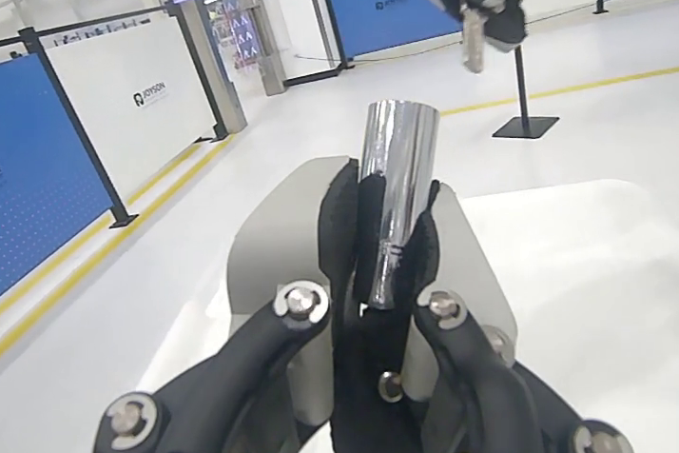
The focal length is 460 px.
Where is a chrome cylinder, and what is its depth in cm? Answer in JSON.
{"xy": [398, 138], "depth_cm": 11.3}
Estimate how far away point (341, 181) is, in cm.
11.3
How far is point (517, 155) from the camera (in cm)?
227.1
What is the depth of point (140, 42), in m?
3.18
